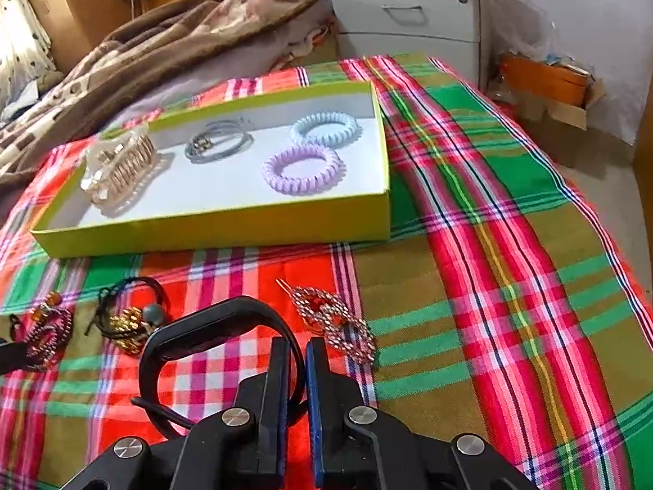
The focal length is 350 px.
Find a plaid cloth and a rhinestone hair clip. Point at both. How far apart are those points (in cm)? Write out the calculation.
Plaid cloth: at (493, 277), depth ≈ 15.4 cm
Rhinestone hair clip: at (341, 322), depth ≈ 15.5 cm
Difference across the image ≈ 8.1 cm
Depth difference = 15.5 - 15.4 = 0.1 cm
Total distance = sqrt(difference across the image^2 + depth difference^2) = sqrt(8.1^2 + 0.1^2) = 8.1 cm
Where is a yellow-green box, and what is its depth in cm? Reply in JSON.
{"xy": [217, 226], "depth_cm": 19.0}
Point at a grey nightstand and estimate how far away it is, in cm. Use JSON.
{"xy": [409, 18], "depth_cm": 65.6}
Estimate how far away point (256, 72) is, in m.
0.690
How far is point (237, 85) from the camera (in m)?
0.365
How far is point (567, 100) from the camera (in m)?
0.702
